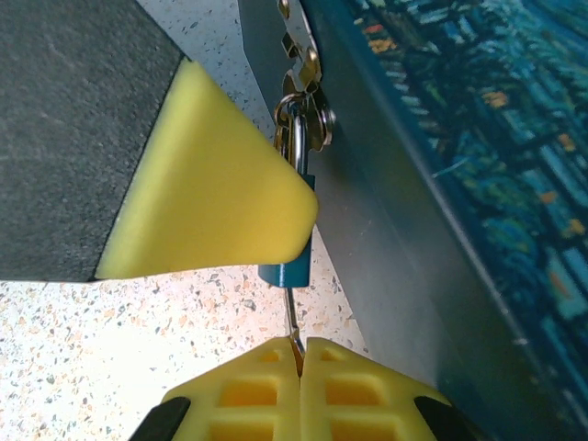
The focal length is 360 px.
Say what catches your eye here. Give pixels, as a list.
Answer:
- box lid (479, 119)
- key (292, 319)

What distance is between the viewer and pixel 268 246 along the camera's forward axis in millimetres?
69

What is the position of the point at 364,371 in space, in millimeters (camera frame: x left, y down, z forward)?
(-14, 30, 72)

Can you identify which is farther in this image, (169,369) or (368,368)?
(169,369)

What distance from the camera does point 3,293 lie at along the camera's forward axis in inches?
6.90

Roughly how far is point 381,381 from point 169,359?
0.106 m

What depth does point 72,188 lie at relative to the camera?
4.8 cm

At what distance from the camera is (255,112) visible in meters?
0.180

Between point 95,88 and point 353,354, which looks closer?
point 95,88

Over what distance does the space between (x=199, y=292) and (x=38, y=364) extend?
0.081 meters

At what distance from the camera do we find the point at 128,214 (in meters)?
0.050

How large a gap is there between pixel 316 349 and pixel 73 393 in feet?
0.415

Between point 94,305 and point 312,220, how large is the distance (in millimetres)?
136

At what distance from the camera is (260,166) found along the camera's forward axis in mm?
60

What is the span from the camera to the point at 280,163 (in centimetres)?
6.3

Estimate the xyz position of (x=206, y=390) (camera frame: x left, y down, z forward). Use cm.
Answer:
(1.6, 3.1, 6.6)

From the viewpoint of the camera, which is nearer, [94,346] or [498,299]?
[498,299]

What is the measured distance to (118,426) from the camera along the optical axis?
0.464 feet
